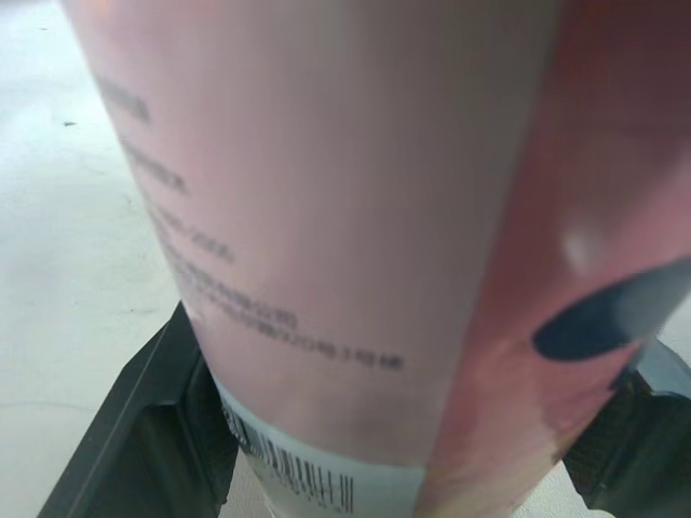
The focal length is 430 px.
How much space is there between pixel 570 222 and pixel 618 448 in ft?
0.14

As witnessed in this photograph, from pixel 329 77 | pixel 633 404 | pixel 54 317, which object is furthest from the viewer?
pixel 54 317

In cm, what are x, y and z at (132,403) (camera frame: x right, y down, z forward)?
(-2.9, 2.0, 5.7)

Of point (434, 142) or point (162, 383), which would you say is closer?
point (434, 142)

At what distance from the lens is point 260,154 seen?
0.04 metres

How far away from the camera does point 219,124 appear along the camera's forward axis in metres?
0.04

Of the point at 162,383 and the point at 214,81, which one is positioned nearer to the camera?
the point at 214,81

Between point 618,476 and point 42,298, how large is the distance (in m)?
0.14

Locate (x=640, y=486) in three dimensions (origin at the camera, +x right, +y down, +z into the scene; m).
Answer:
(0.043, 0.033, 0.061)

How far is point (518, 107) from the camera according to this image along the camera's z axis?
0.108 feet

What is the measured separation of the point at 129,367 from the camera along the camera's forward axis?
0.201 ft

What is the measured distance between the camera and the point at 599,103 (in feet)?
0.11

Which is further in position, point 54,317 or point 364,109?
point 54,317

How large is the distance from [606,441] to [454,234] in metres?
0.05

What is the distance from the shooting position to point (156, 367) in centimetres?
6.1

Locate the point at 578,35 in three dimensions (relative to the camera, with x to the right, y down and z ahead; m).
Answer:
(0.017, -0.017, 0.031)

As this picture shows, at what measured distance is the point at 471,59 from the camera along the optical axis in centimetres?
3.1

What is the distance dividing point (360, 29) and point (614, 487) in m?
0.07

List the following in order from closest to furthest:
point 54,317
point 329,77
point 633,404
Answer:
1. point 329,77
2. point 633,404
3. point 54,317

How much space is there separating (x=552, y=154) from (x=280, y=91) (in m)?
0.02

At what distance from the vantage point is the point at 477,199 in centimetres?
3.7

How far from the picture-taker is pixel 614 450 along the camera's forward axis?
62 millimetres
